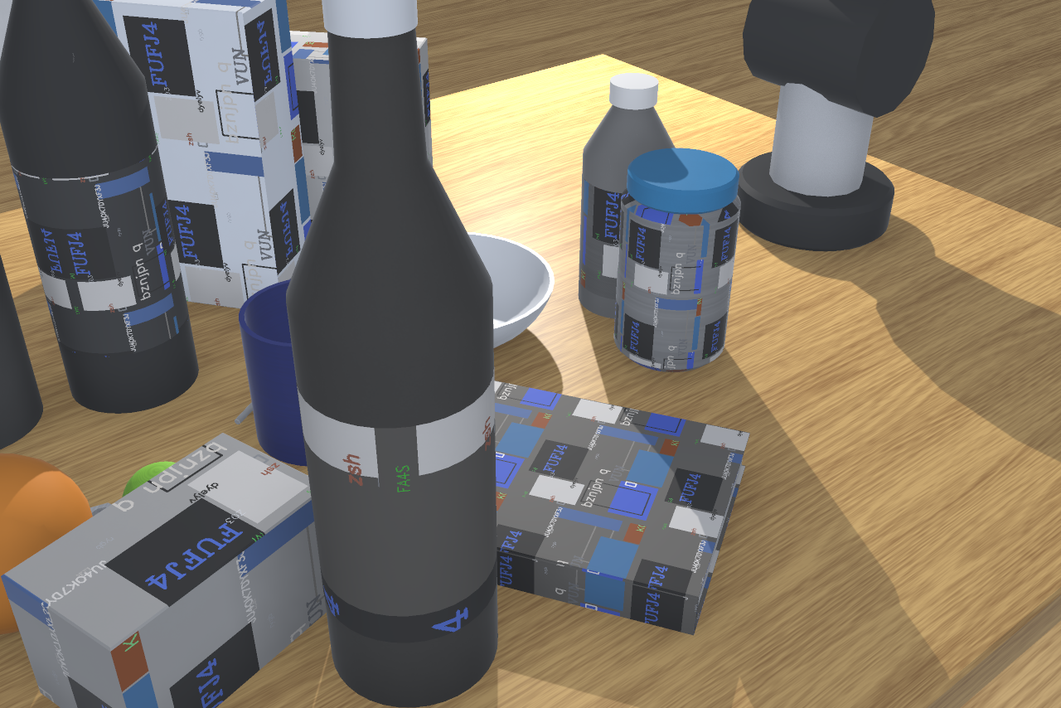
Question: Tell me how far it is between the surface at (102, 576) and the bottle at (395, 384). A rough figure will do. Answer in a sentence.
Answer: The surface at (102, 576) and the bottle at (395, 384) sit about 16 cm from each other.

Question: Give the depth of the box at (174, 585) relative to the camera. A rough figure will do. Answer in a sentence.
Answer: The box at (174, 585) sits 45 cm from the camera.

Question: As seen in the photo, which lies farther from the camera: the jar at (675, 258) or the bottle at (395, 384)? Answer in a sentence.
Answer: Comparing the jar at (675, 258) with the bottle at (395, 384), the object at greater depth is the jar.

Question: What's the camera depth reading for the surface at (750, 259)? A rough figure will do. Answer in a sentence.
Answer: In this image, the depth of the surface at (750, 259) is roughly 83 cm.

